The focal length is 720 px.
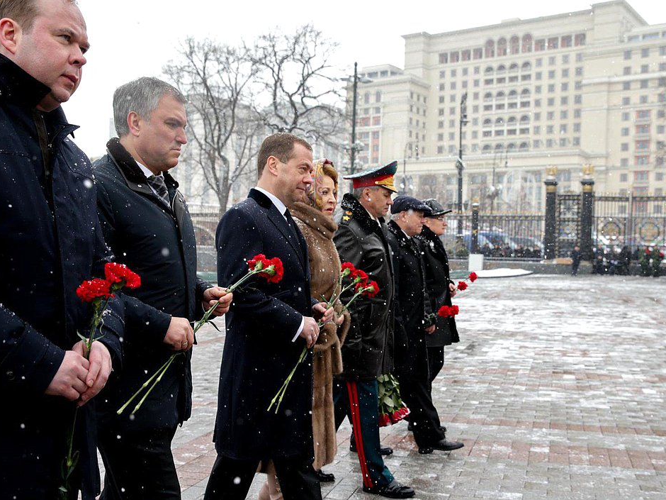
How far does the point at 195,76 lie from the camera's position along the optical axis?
30.8 m

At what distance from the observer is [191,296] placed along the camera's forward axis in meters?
3.14

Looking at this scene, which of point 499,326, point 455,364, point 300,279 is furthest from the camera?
point 499,326

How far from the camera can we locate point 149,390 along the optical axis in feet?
9.27

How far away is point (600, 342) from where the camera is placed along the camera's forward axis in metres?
12.5

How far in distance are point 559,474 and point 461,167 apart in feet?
108

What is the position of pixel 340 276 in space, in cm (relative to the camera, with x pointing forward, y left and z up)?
(419, -4, -16)

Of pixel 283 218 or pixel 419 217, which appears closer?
pixel 283 218

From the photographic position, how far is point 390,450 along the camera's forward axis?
5657 millimetres

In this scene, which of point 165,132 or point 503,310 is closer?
point 165,132

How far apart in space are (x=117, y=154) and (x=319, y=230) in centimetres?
134

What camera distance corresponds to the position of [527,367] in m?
9.90

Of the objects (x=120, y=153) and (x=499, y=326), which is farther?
(x=499, y=326)

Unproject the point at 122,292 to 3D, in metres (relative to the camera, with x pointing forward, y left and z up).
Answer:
(2.88, 0.83, -0.17)

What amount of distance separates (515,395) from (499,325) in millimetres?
6770

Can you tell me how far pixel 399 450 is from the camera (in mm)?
5853

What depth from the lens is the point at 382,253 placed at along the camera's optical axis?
4960mm

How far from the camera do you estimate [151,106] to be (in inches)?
124

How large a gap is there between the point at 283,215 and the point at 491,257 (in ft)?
121

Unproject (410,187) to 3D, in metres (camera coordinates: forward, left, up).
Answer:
(58.21, -6.29, 5.05)

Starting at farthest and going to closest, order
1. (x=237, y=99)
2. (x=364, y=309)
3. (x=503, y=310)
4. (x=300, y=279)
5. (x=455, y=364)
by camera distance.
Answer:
(x=237, y=99) → (x=503, y=310) → (x=455, y=364) → (x=364, y=309) → (x=300, y=279)

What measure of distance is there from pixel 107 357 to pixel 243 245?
4.79 feet

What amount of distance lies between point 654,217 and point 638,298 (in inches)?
634
